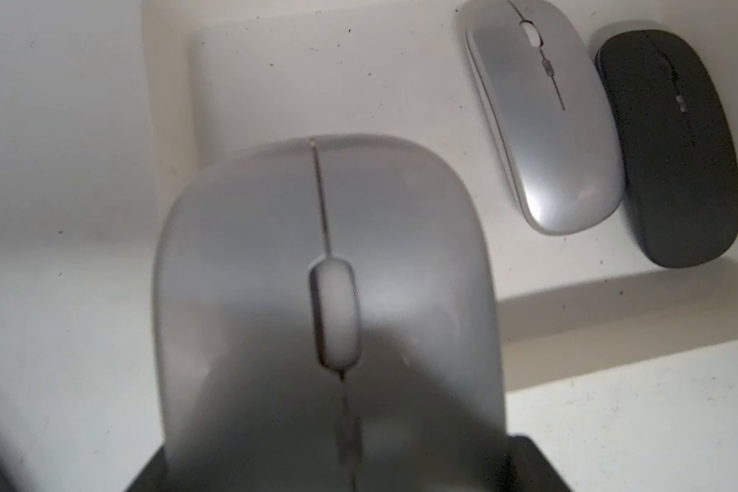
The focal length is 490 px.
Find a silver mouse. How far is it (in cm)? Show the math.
Location: (328, 342)
Opposite edges: (160, 395), (501, 374)
Apparent size = √((501 - 160)² + (395 - 374)²) = 342 px
Physical size ≈ 5.0 cm
Depth = focal length · physical size / apparent size = 490 · 5.0 / 342 = 7.2 cm
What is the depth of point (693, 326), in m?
0.233
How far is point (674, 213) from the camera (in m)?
0.227
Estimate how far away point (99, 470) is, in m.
0.203
